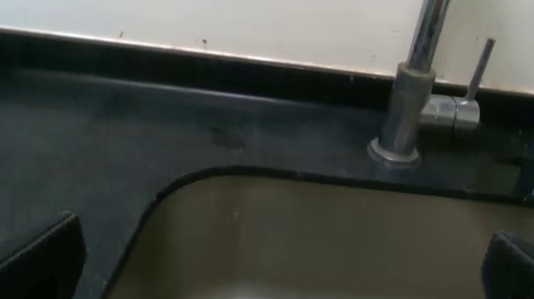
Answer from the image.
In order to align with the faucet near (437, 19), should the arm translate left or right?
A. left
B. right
B.

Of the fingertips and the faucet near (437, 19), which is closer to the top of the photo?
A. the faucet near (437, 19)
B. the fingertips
A.

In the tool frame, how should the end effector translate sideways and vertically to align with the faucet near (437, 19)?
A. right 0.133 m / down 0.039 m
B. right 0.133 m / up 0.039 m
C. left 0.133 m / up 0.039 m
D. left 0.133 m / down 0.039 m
A.

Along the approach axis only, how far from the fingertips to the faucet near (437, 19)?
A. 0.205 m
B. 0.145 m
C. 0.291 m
C.

